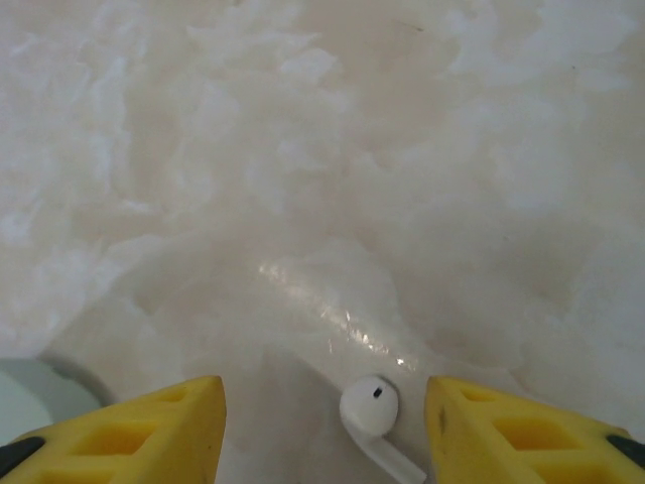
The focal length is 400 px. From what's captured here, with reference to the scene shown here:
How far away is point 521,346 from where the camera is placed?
0.109m

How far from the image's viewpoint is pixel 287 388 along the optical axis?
124 millimetres

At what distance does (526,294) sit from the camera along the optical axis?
0.111m

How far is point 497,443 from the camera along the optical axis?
0.062m

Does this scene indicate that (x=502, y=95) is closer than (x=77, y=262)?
Yes

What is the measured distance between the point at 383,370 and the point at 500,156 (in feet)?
0.243

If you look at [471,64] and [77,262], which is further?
[77,262]

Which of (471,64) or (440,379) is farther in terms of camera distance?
(471,64)

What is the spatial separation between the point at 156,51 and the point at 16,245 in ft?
0.337

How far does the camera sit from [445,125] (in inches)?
5.02

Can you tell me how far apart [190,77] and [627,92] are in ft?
0.498

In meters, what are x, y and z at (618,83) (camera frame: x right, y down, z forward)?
(0.087, -0.048, 0.116)

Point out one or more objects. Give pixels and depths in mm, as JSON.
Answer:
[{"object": "pale green pebble case", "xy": [30, 398], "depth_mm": 120}, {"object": "white earbud", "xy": [372, 406], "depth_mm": 114}]

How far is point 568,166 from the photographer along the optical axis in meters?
0.115

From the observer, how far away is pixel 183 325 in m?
0.139

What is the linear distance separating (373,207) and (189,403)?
3.15 inches

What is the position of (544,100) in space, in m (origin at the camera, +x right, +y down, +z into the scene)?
(0.068, -0.045, 0.121)

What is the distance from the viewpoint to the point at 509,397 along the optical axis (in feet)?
0.253
